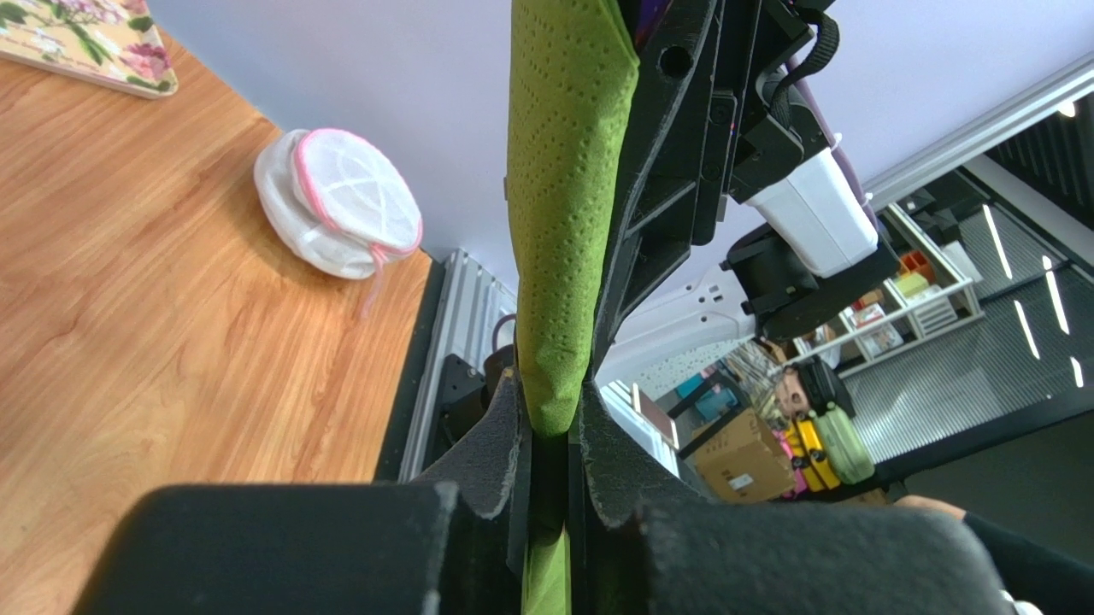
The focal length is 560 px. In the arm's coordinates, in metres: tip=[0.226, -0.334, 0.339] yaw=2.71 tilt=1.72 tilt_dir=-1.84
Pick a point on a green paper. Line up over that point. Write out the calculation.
Green paper: pixel (566, 243)
Where the gripper would land: below the picture
Error right in the picture ~ -0.044 m
Error up in the picture ~ -0.029 m, ignoring height (the point only appears above the landing spot because of the viewpoint)
Picture right, in the arm's axes = (cos(yaw), sin(yaw)) = (cos(2.71), sin(2.71)) = (-0.908, 0.418)
Picture up, in the arm's axes = (-sin(yaw), cos(yaw)) = (-0.418, -0.908)
Move = error right * picture right + error up * picture up = -0.044 * (-0.908, 0.418) + (-0.029) * (-0.418, -0.908) = (0.052, 0.008) m
Goal = tip + move = (0.226, -0.334) + (0.052, 0.008) = (0.278, -0.326) m
Length of the move = sqrt(0.052**2 + 0.008**2) = 0.053 m
Lined up before the move (within 0.02 m)? 0.053 >= 0.02, so no
